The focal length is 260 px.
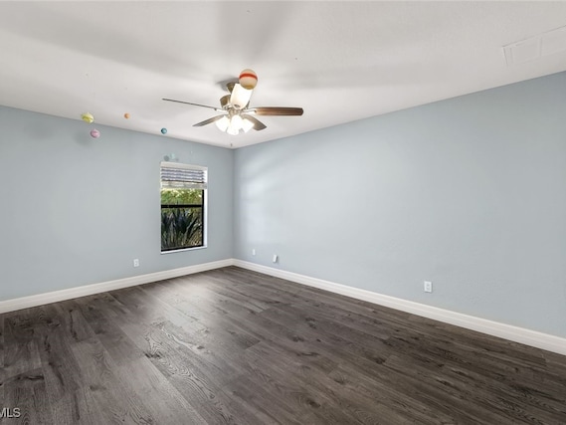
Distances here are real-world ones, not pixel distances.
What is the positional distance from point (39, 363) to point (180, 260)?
2680 mm

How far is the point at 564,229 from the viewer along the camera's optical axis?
2450 millimetres

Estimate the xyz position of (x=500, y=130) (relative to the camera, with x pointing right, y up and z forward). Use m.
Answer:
(2.18, 0.82, 2.71)

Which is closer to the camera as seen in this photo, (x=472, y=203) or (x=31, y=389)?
(x=31, y=389)

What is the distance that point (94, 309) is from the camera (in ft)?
10.3

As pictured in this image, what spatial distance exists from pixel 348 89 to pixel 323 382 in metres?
2.69

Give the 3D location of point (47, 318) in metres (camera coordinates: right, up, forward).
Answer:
(-2.75, -1.23, 2.85)

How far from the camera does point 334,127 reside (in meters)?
3.93

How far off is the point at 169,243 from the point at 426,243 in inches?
163

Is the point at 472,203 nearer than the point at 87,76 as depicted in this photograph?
No

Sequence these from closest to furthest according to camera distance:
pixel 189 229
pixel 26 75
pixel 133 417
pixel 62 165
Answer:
pixel 133 417 → pixel 26 75 → pixel 62 165 → pixel 189 229

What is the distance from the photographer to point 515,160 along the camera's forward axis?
2.64m

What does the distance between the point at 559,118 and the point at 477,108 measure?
2.05 ft

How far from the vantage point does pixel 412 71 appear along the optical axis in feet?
7.80

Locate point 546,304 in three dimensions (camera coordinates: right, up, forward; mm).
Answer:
(2424, -846, 2505)

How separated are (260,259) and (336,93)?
130 inches

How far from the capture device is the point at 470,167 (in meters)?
2.87

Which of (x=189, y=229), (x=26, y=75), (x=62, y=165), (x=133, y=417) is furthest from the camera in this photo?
(x=189, y=229)

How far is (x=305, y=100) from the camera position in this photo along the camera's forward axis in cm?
297

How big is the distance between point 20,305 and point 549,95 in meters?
6.18

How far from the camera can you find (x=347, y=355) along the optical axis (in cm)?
231

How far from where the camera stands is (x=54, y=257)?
332cm
